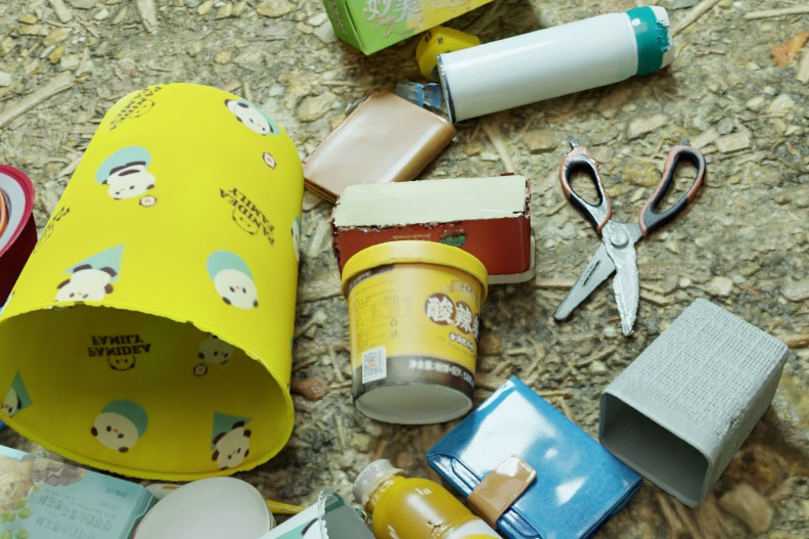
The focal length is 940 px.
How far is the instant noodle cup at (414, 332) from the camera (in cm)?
74.1
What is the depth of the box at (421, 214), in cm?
80.1
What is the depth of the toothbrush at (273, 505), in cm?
73.9
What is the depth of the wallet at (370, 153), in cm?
90.7
